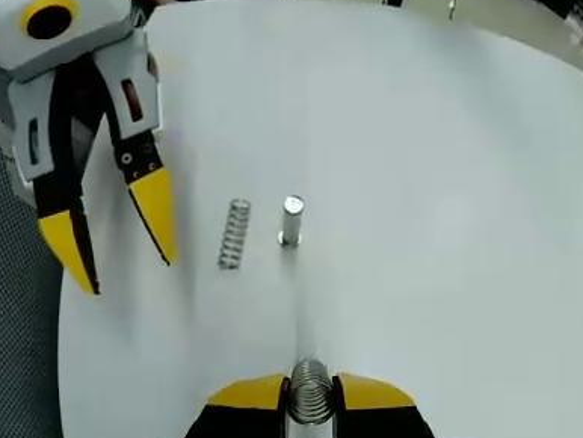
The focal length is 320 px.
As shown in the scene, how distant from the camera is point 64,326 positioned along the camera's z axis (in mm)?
197

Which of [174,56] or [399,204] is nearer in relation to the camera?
[399,204]

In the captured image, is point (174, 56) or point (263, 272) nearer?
point (263, 272)

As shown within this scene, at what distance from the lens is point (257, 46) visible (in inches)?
13.31

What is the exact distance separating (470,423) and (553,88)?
54.1cm

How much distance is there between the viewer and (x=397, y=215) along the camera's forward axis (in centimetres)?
25.1

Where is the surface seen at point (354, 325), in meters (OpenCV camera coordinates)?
(0.044, 0.074, 0.212)

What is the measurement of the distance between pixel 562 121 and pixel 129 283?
23.16 inches

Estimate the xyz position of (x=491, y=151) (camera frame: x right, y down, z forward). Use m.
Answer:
(0.215, -0.076, 0.294)

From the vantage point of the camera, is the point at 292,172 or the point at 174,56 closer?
the point at 292,172

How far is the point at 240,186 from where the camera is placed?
25.5cm

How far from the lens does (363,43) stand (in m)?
0.35

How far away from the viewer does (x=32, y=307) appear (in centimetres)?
20.1

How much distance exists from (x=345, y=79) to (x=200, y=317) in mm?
273

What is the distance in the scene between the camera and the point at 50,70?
0.12 metres

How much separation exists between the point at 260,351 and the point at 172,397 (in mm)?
71

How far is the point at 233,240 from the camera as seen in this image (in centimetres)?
23.1

